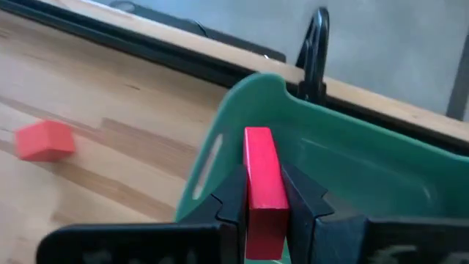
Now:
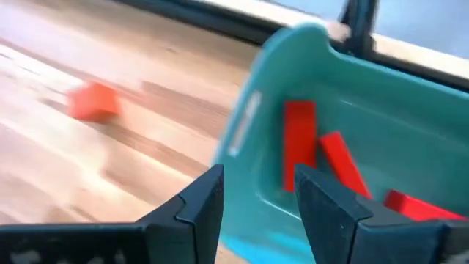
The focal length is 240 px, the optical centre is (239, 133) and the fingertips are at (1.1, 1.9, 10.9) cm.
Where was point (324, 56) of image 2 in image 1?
[282, 99]
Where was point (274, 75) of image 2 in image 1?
[237, 115]
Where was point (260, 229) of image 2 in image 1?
out of view
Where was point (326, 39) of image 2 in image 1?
[283, 86]
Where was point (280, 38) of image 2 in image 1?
[243, 83]
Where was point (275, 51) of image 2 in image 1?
[238, 94]
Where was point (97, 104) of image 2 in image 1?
[50, 143]
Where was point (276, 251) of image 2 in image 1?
out of view
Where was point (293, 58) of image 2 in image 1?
[255, 100]
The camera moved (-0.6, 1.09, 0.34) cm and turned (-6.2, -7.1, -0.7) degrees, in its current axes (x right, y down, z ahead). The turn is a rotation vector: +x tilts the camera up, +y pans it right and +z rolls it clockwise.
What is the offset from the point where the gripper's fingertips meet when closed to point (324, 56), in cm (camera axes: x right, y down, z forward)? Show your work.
Same point in image 1: (282, 99)
Lens distortion: small, but the parallax is too slight for a reliable depth
Estimated depth ~ 17.1 cm
Right of the camera = (x - centre x) * depth / focal length = (324 - 239) * 17.1 / 240 = 6.1 cm
Down from the camera = (y - centre y) * depth / focal length = (56 - 133) * 17.1 / 240 = -5.5 cm
From the fingertips = (right, down, depth) - fingertips = (6.1, -5.5, 17.1) - (1.1, 1.9, 10.9) = (5.0, -7.4, 6.2) cm
Would closing now pinch that exact spot? no
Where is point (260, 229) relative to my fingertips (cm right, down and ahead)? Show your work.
Same point in image 1: out of view, so can't triangulate
Estimated depth ~ 20.7 cm
Right of the camera = (x - centre x) * depth / focal length = (260 - 239) * 20.7 / 240 = 1.8 cm
Down from the camera = (y - centre y) * depth / focal length = (229 - 133) * 20.7 / 240 = 8.3 cm
From the fingertips = (right, down, depth) - fingertips = (1.8, 8.3, 20.7) - (1.1, 1.9, 10.9) = (0.7, 6.4, 9.8) cm
Would closing now pinch that exact spot? no
